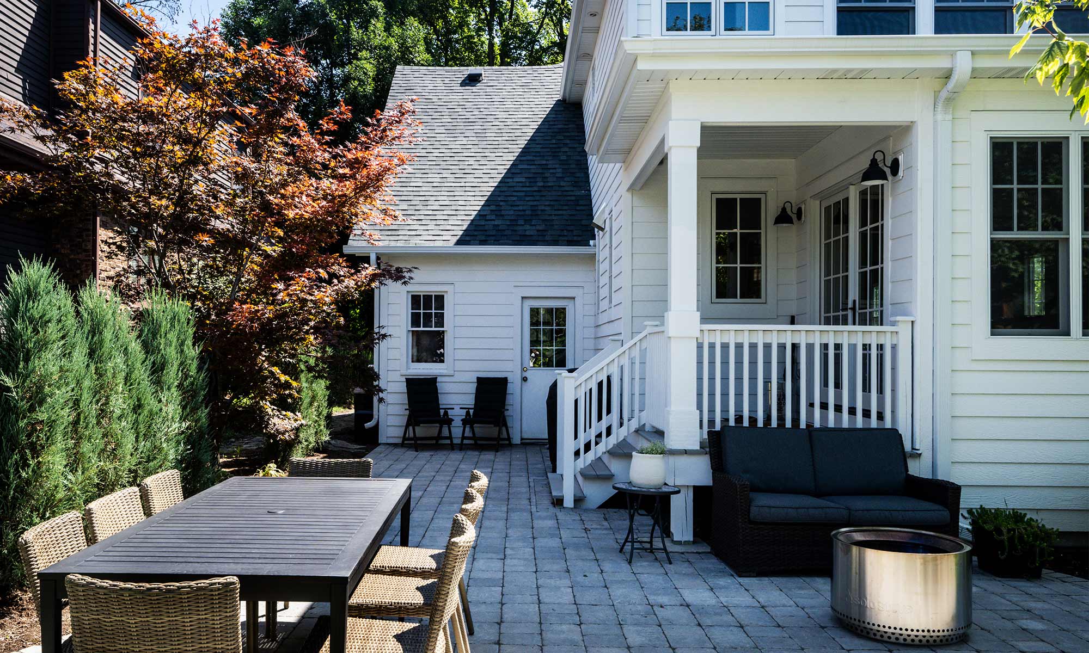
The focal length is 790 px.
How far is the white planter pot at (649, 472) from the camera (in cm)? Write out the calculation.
Edges: (647, 453), (647, 488)
Real span: about 24.1 cm
Apparent span = 488 - 453 = 35 px
Depth = focal length * real span / apparent span = 790 * 24.1 / 35 = 544.0 cm
